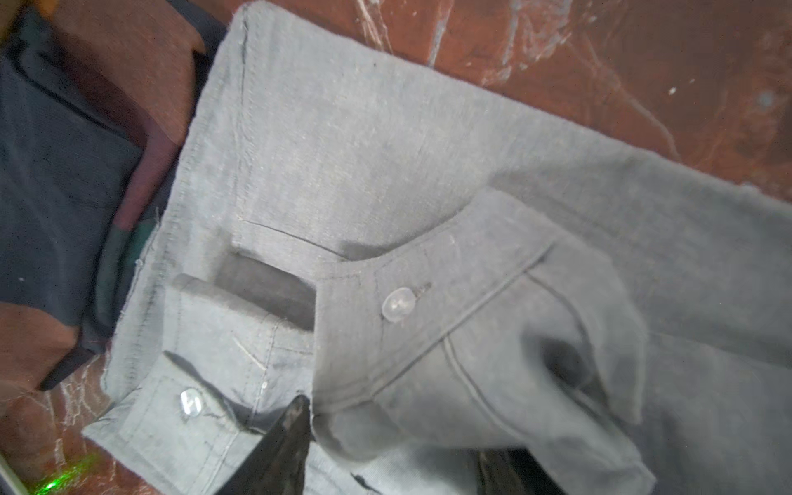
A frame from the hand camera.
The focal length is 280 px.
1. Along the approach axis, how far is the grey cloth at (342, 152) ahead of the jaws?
~7.1 cm
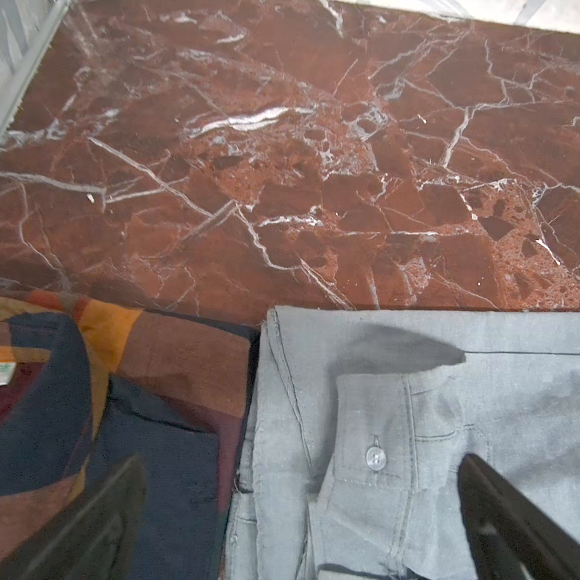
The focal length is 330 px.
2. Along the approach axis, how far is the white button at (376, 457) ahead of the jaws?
~7.3 cm
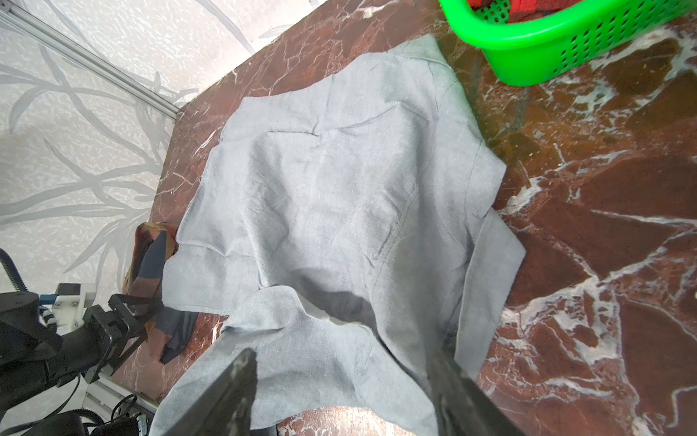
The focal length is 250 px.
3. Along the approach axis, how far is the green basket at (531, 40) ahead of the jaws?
~13.8 cm
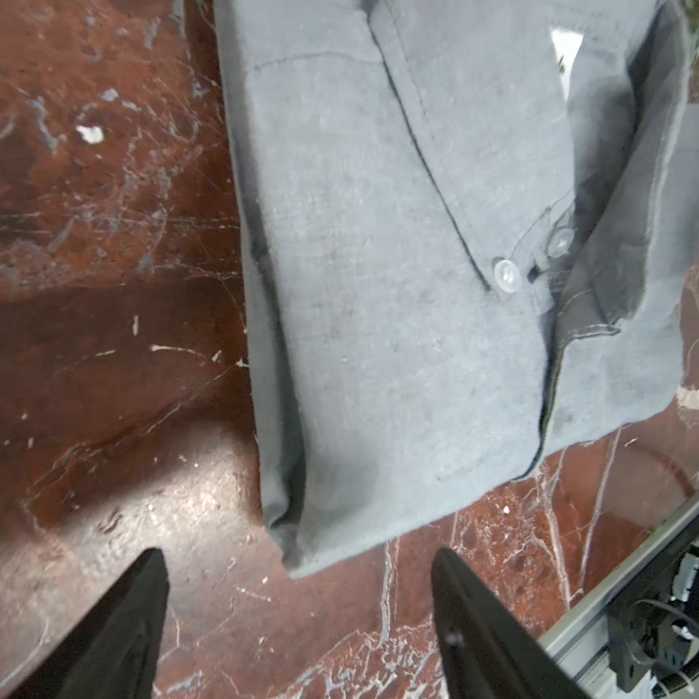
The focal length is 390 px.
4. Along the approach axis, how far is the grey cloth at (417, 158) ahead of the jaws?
~7.2 cm
